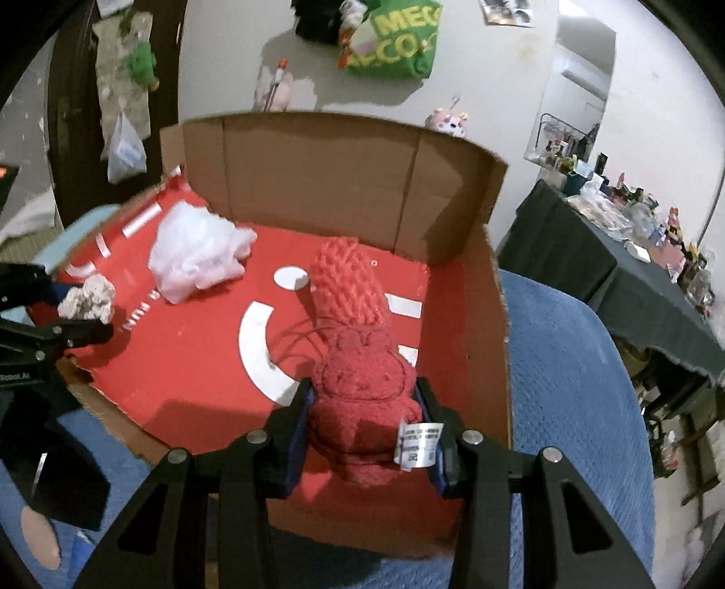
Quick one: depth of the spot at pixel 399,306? The camera sees the spot at pixel 399,306 at a depth of 9.6 inches.
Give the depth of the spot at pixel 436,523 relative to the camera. The spot at pixel 436,523 appears at a camera distance of 4.5 inches.
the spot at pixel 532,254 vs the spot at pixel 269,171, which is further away From the camera's viewpoint, the farther of the spot at pixel 532,254 and the spot at pixel 269,171 is the spot at pixel 532,254.
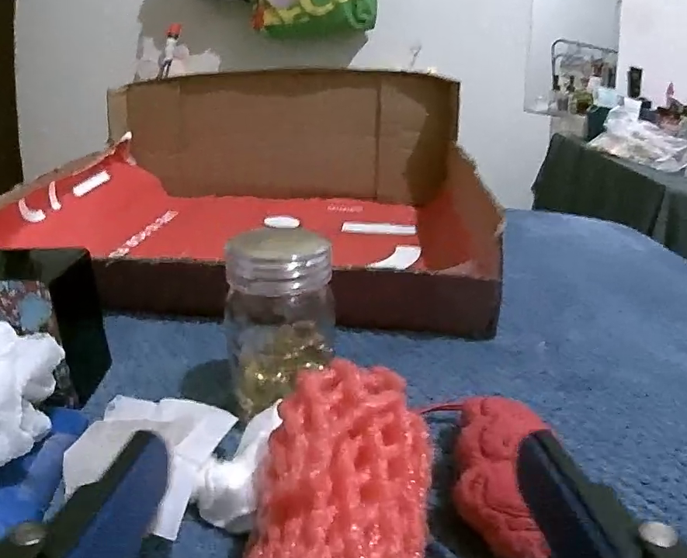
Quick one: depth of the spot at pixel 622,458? The camera sees the spot at pixel 622,458 at a depth of 6.7 inches.
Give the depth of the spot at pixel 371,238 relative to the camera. The spot at pixel 371,238 appears at a camera distance of 15.8 inches.
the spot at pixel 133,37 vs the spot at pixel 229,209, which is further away From the camera's viewpoint, the farther of the spot at pixel 133,37 and the spot at pixel 229,209 is the spot at pixel 133,37.
